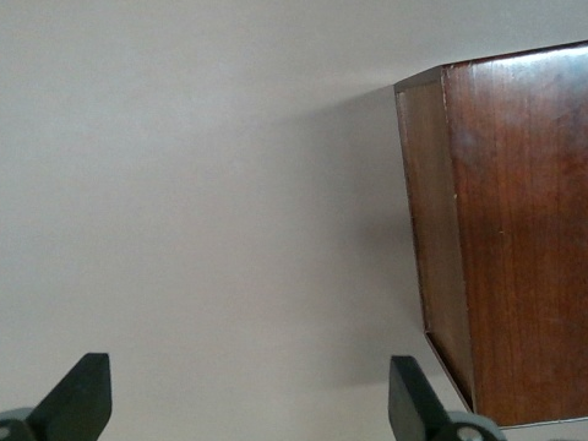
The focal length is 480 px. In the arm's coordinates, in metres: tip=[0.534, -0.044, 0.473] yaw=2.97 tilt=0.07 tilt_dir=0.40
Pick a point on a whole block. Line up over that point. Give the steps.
Whole block: at (535, 150)
Going straight down, the gripper lands at: (293, 202)
Offset right in the picture ≈ 0.216 m
Offset up in the picture ≈ 0.071 m
Picture right, in the arm's axes = (cos(yaw), sin(yaw)) = (cos(2.97), sin(2.97)) = (-0.985, 0.171)
Picture up, in the arm's axes = (-sin(yaw), cos(yaw)) = (-0.171, -0.985)
Move = offset right * picture right + offset up * picture up = 0.216 * (-0.985, 0.171) + 0.071 * (-0.171, -0.985) = (-0.225, -0.033) m
New position = tip + move = (0.534, -0.044) + (-0.225, -0.033) = (0.309, -0.077) m
Distance to move = sqrt((-0.225)^2 + (-0.033)^2) = 0.227 m
Lined up already (within 0.02 m)? 0.227 >= 0.02, so no
